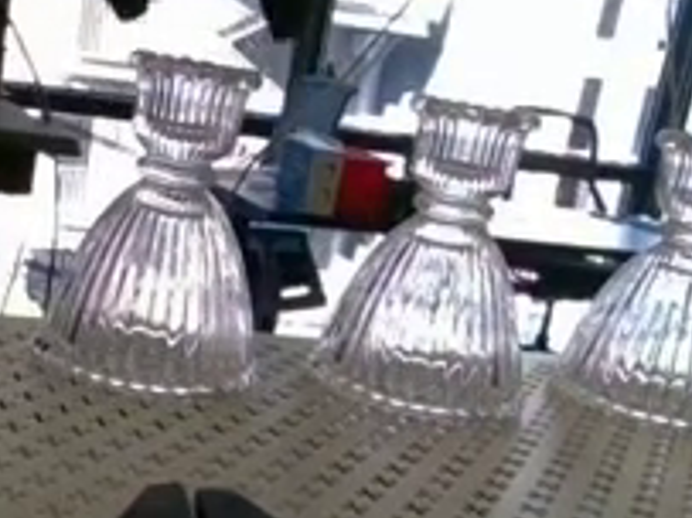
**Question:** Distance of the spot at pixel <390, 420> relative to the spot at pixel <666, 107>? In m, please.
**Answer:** 4.47 meters

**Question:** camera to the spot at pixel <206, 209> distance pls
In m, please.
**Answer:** 0.32 meters

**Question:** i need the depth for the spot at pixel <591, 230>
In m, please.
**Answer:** 3.20 meters

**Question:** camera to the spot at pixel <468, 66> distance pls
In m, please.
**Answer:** 4.24 meters

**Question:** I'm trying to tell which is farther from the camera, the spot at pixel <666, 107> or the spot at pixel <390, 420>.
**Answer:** the spot at pixel <666, 107>

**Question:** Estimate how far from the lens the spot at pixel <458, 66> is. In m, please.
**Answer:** 4.22 meters

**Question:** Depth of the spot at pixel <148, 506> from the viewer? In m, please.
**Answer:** 0.10 meters

